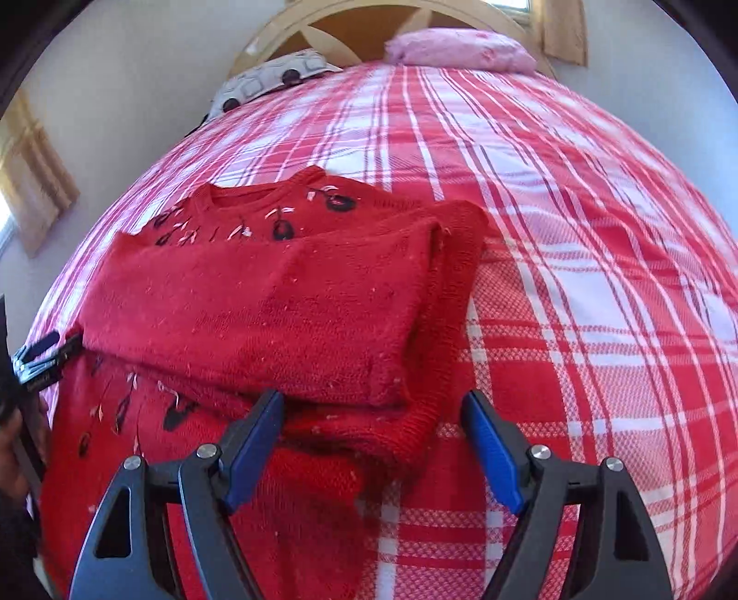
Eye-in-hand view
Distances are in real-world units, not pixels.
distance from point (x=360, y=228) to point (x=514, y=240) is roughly 10.4 cm
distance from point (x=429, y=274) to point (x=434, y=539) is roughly 10.9 cm
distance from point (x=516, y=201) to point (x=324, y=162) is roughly 20.3 cm
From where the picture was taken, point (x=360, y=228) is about 18.0 cm away.
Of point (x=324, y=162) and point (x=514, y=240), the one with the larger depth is point (x=324, y=162).
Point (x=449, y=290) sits 12.6 cm from the camera.
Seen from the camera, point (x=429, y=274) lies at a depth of 12.1 cm.
